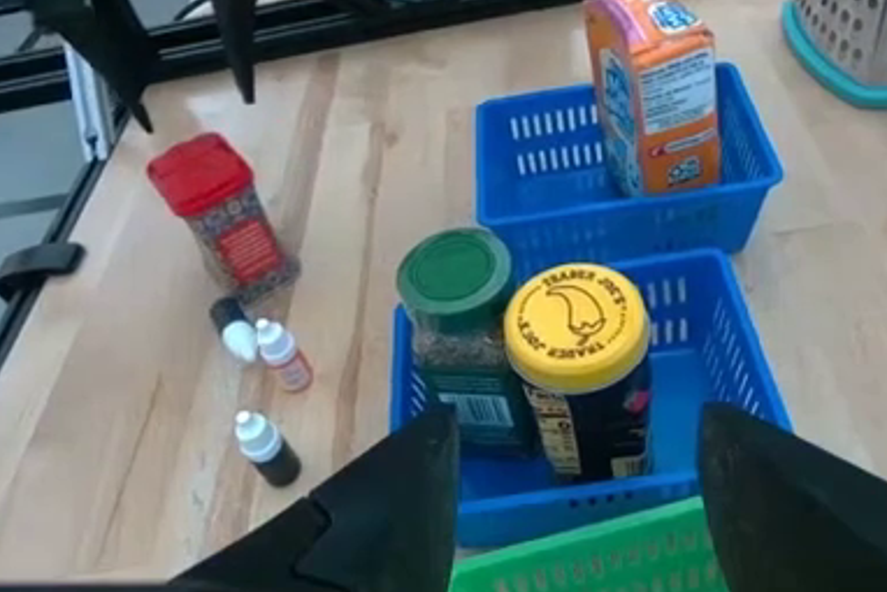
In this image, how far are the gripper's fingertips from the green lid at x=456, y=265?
Looks like 18.2 centimetres.
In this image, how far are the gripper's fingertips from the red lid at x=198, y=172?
Looks like 36.6 centimetres.
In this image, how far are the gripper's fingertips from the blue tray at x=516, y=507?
Looks like 17.2 centimetres.
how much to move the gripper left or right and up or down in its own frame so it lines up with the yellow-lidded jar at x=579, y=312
Go 1.4 centimetres to the right and 3.6 centimetres down.
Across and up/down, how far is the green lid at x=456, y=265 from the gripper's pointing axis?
The sideways and vertical offset from the gripper's axis to the green lid at x=456, y=265 is 3.0 centimetres to the left and 2.9 centimetres down.
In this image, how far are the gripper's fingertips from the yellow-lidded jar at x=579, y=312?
Looks like 15.0 centimetres.
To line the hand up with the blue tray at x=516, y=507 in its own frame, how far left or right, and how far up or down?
The in-plane displacement from the gripper axis to the blue tray at x=516, y=507 amounts to 0.7 centimetres to the left and 10.7 centimetres down.
